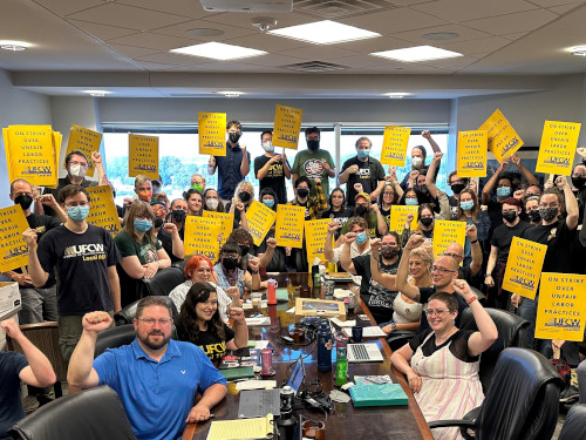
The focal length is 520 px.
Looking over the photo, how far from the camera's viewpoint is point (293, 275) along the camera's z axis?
5.76 metres

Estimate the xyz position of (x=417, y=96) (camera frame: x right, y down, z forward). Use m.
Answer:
(2.11, -2.08, 8.72)

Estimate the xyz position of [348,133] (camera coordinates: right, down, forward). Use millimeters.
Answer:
(1045, -1616, 9727)

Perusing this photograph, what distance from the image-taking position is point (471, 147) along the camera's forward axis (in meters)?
5.87

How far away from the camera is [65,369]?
15.7ft

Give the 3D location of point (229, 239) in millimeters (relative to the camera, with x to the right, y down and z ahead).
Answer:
(-559, 177, 4724)

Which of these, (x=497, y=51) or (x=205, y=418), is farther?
(x=497, y=51)

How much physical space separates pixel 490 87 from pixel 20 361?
6843 mm

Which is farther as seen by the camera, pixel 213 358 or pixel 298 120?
pixel 298 120

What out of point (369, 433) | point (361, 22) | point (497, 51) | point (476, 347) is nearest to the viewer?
point (369, 433)

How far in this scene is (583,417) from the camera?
210 cm

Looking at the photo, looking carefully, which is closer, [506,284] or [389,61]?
[506,284]

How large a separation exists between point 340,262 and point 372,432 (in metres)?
3.08

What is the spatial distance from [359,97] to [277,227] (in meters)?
4.37

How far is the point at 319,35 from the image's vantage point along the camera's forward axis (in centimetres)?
502

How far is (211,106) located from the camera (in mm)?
9483

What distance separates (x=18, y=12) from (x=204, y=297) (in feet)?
9.28

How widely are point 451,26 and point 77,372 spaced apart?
154 inches

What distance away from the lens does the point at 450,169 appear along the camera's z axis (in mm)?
9484

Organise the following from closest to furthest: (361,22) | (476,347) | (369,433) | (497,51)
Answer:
(369,433), (476,347), (361,22), (497,51)

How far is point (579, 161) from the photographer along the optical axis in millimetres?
7430

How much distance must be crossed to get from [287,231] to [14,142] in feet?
9.11

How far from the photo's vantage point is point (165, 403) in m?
2.82
